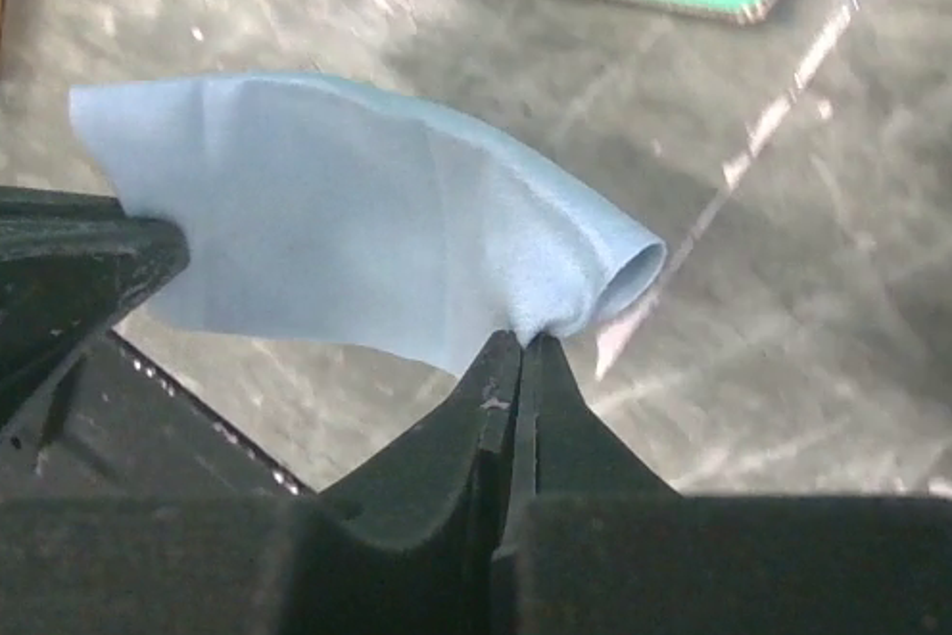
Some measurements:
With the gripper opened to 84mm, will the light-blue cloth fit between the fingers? yes
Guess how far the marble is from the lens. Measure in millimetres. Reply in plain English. The camera sees the marble at a depth of 188mm.
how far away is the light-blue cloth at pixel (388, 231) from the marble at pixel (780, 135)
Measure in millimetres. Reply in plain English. The actual distance between the marble at pixel (780, 135) and the light-blue cloth at pixel (388, 231) is close to 90mm.
